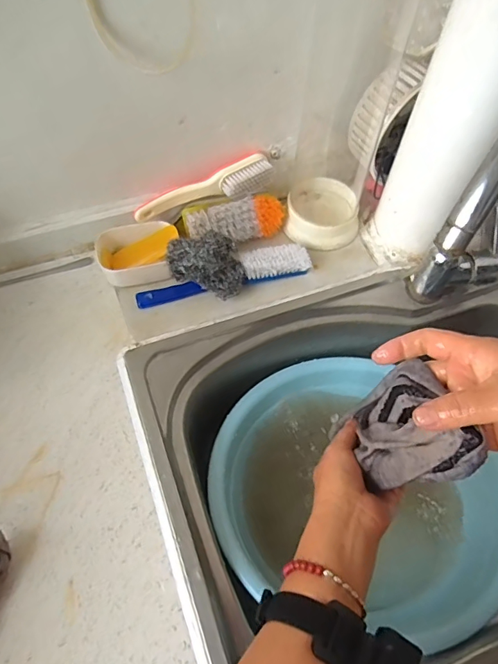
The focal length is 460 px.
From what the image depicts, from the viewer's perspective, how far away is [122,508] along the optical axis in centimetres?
47.3

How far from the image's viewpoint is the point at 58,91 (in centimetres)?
50.5

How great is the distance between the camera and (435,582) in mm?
538

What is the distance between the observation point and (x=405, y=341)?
341 mm

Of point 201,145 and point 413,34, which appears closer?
point 413,34

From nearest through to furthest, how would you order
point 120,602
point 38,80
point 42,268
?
point 120,602, point 38,80, point 42,268

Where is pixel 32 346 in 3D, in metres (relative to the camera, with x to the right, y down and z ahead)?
(-0.266, 0.018, 0.567)

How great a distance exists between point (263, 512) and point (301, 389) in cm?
17.1

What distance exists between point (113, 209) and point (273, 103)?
25.2 centimetres

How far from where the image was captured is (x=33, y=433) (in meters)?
0.508

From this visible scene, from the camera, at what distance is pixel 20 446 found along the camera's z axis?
0.500 metres

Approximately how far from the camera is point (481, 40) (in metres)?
0.429

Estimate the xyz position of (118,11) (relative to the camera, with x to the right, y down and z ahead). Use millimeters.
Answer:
(-125, -308, 444)

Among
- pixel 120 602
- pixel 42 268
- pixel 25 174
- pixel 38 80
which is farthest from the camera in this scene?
pixel 42 268

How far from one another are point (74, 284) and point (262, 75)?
13.82 inches

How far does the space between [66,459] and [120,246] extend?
286mm

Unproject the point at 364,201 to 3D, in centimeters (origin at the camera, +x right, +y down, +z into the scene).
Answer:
(17.3, -19.4, 69.0)

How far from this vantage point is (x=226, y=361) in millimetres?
580

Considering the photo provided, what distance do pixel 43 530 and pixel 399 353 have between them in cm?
38.2

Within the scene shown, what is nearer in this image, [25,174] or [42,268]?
[25,174]

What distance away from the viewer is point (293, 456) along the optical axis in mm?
631

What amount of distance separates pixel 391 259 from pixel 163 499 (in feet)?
1.418

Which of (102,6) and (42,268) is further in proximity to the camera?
(42,268)
